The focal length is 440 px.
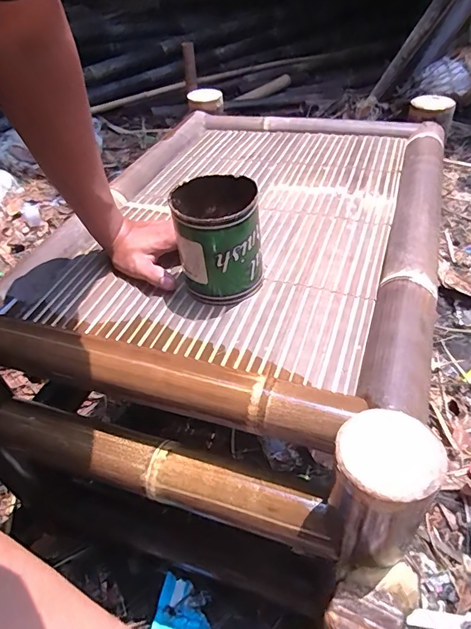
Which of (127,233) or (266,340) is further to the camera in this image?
(127,233)

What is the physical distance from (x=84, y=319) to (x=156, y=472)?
19.9cm

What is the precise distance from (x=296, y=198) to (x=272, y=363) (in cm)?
33.8

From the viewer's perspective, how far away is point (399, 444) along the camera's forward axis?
330 millimetres

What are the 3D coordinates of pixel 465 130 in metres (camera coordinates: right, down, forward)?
(0.964, -0.768, 1.840)

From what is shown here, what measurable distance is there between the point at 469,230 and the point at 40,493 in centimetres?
134.8

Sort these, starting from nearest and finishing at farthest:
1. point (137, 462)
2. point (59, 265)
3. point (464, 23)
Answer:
1. point (137, 462)
2. point (59, 265)
3. point (464, 23)

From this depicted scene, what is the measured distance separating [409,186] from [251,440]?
1.737 feet

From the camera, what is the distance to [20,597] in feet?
0.886

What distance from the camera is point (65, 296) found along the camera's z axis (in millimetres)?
565

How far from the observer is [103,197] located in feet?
1.734

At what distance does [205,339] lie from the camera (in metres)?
0.490

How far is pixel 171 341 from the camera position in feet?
1.611

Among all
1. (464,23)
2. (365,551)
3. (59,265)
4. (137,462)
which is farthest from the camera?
(464,23)

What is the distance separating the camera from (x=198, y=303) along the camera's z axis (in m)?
0.533

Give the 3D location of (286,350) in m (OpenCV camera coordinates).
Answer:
(0.055, 0.038, 0.472)

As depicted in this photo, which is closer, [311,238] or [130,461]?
[130,461]

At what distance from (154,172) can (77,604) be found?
2.254ft

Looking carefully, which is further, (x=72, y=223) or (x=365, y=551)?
(x=72, y=223)

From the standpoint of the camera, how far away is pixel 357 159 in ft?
2.550

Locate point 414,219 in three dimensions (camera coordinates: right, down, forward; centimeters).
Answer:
(24.4, -13.0, 60.0)

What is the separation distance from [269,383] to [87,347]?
19.9 centimetres

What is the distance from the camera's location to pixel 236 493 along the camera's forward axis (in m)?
0.441
